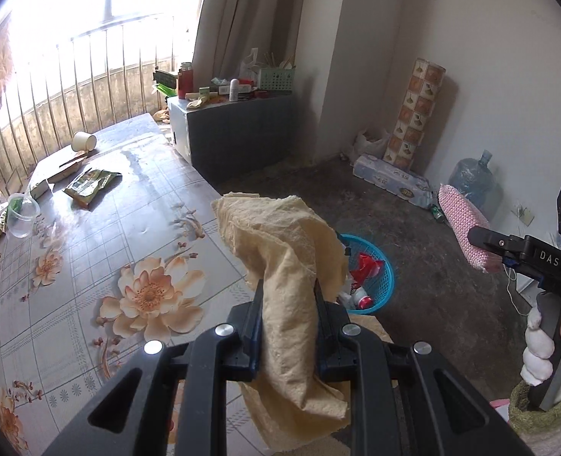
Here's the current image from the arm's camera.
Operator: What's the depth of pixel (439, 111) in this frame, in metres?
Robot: About 1.07 metres from the camera.
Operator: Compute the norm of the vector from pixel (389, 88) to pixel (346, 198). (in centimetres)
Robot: Looks like 91 centimetres.
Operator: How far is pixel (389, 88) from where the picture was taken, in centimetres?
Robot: 127 centimetres from the camera.
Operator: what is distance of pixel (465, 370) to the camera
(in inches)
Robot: 22 inches, roughly.
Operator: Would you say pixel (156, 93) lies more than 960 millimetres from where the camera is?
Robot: Yes.
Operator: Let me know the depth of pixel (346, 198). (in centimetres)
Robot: It's roughly 116 centimetres from the lens.
